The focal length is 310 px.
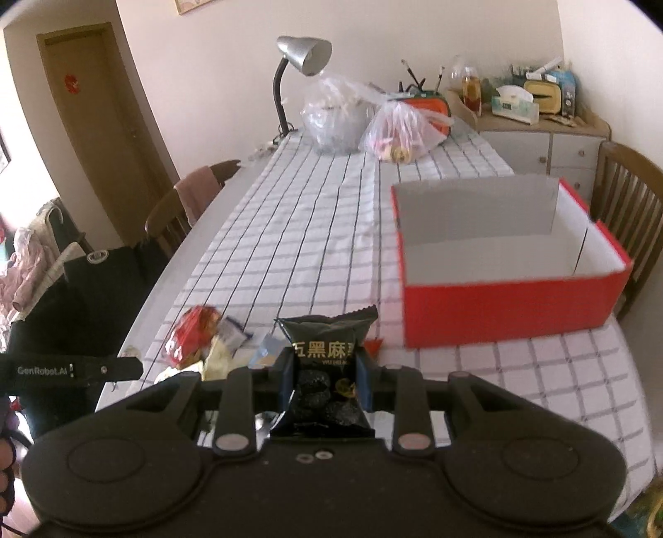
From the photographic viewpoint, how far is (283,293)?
1.509 feet

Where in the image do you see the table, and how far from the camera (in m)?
(298, 232), 0.576 m

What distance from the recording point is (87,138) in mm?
1599

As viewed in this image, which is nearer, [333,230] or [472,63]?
[333,230]

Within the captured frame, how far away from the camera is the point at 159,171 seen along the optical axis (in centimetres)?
249.4

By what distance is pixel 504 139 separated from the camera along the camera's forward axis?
2.579 feet

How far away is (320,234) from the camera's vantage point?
55.3cm

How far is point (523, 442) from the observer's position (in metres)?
0.049

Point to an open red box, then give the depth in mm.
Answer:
(510, 306), 265 mm

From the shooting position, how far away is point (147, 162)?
234.8 cm

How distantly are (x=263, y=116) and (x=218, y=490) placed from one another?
1322mm

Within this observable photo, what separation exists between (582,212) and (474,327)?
23.4 centimetres

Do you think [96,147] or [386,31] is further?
[96,147]

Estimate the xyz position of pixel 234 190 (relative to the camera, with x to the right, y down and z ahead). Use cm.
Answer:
(-26.0, -25.8, 82.8)

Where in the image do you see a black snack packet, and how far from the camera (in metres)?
(327, 373), 0.122 metres

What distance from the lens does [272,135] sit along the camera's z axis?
1.185 metres

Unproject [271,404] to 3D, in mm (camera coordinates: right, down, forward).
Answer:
(-17, 39, 91)

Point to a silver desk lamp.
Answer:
(305, 54)

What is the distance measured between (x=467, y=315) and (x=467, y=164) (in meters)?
0.525

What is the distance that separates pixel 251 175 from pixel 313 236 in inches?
18.17

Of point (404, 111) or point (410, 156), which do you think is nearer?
point (404, 111)
